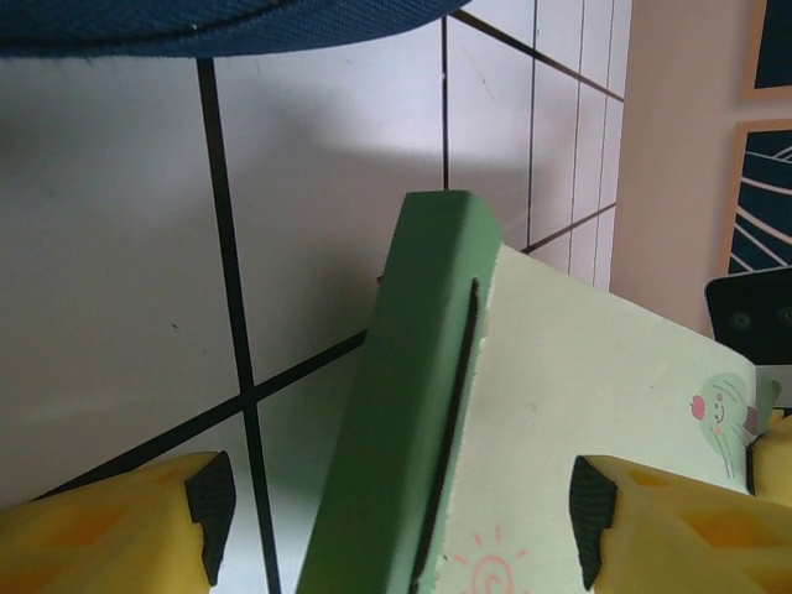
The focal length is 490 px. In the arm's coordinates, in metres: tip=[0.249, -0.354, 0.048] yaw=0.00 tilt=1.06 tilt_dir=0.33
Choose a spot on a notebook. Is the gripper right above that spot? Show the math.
Notebook: at (504, 370)
Spot straight below the gripper: (401, 478)
Offset right in the picture ≈ 0.028 m
Offset up in the picture ≈ 0.015 m
Picture right, in the arm's axes = (cos(yaw), sin(yaw)) = (cos(0.00), sin(0.00)) = (1.000, 0.000)
Picture up, in the arm's axes = (-sin(yaw), cos(yaw)) = (0.000, 1.000)
Move = offset right × picture right + offset up × picture up = 0.028 × (1.000, 0.000) + 0.015 × (0.000, 1.000) = (0.028, 0.015) m
Goal = tip + move = (0.249, -0.354) + (0.028, 0.015) = (0.277, -0.339) m
Length of the move = √(0.028² + 0.015²) = 0.032 m
Lined up (within 0.02 m)? 0.032 ≥ 0.02, so no
